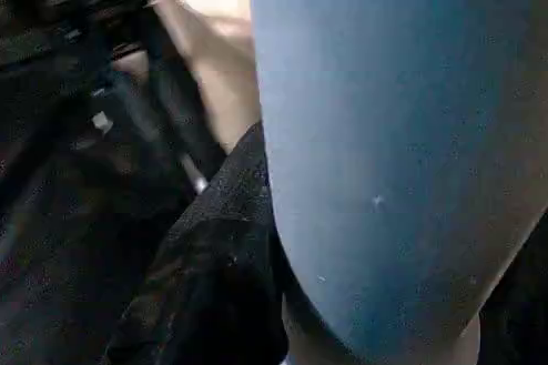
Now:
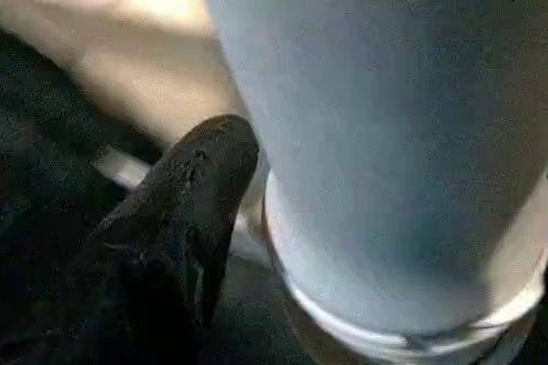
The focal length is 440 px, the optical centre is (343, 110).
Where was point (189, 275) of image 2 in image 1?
on the gripper
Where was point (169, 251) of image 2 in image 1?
on the gripper
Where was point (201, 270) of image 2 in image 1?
on the gripper
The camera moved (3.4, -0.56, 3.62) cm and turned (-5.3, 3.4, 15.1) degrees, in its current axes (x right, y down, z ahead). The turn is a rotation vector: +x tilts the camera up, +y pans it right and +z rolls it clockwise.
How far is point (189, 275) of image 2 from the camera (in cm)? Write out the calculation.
Same point in image 1: it moves with the camera, so can't triangulate
Depth by eye ~ 6.7 cm
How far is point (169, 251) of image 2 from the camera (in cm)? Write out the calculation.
Same point in image 1: it moves with the camera, so can't triangulate
Depth by eye ~ 6.4 cm
